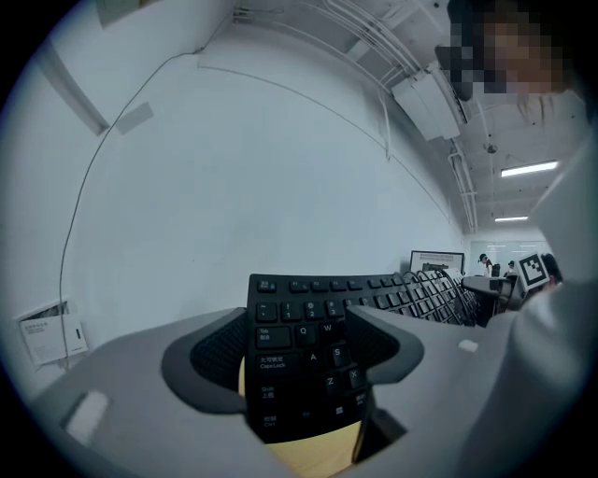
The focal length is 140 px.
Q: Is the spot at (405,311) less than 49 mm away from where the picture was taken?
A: no
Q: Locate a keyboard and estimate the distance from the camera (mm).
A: (304,359), 81 mm
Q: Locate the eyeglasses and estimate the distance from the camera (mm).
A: eyeglasses not visible
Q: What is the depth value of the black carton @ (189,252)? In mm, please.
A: not found
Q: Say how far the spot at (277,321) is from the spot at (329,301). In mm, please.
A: 44 mm
